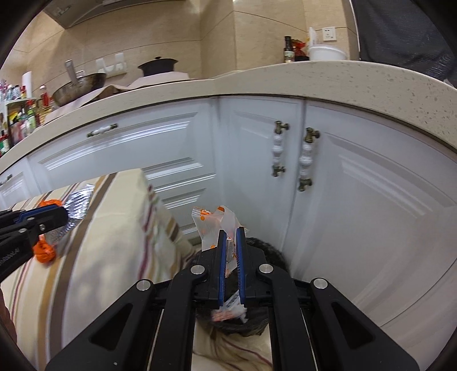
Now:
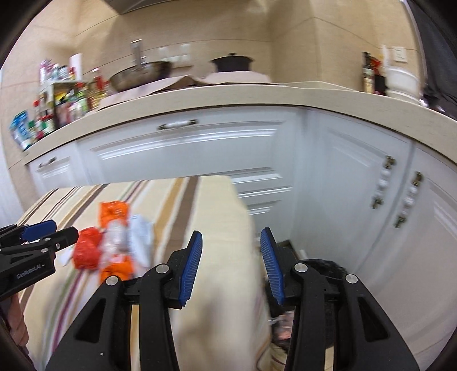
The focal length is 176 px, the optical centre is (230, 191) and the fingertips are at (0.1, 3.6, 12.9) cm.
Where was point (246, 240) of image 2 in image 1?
[134, 214]
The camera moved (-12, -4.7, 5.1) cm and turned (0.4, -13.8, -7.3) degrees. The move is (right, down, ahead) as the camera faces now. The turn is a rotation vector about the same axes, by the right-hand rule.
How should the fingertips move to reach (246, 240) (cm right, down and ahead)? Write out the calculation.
Same point in image 1: (134, 214)
Lens distortion: too large to triangulate
Depth by eye ≈ 24.3 cm
Right of the camera ≈ 2.2 cm
Down from the camera ≈ 7.0 cm
Offset = (right, down, depth) - fingertips = (2.2, 7.0, 24.3) - (0.1, 3.6, 12.9) = (2.1, 3.4, 11.4) cm
Between the fingers? no
